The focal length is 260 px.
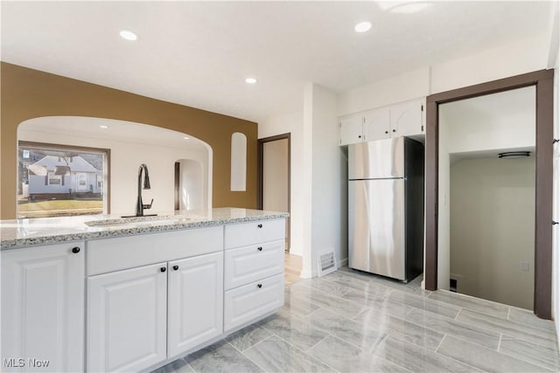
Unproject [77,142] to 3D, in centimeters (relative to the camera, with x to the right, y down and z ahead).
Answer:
(-410, -88, 521)

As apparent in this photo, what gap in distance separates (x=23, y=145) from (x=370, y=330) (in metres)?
6.22

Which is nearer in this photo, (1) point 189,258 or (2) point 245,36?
(1) point 189,258

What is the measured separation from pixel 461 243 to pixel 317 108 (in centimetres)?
328

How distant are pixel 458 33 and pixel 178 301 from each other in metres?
3.07

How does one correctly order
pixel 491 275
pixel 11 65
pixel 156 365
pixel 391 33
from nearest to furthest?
pixel 156 365 → pixel 391 33 → pixel 11 65 → pixel 491 275

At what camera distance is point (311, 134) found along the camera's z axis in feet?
10.9

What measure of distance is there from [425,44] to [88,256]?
3.09 m

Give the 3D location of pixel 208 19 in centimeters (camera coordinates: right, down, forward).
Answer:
(-57, -134, 207)

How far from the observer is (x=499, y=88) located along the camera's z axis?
2.47 metres

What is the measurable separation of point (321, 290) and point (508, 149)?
292cm

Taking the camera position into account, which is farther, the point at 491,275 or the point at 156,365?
the point at 491,275

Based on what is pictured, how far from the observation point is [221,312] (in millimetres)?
1833

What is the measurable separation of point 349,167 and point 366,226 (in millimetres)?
832

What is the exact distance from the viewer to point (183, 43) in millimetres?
2406

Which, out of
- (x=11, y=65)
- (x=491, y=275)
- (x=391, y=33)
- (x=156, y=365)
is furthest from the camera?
(x=491, y=275)

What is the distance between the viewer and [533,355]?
1733 millimetres

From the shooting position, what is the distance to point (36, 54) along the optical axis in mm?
2555

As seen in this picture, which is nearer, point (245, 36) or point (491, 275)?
point (245, 36)

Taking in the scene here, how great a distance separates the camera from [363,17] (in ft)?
6.71

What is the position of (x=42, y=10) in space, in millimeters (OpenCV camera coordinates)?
(-1801, -1333, 1953)

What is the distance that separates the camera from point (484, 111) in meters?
3.23

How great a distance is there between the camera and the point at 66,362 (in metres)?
1.23
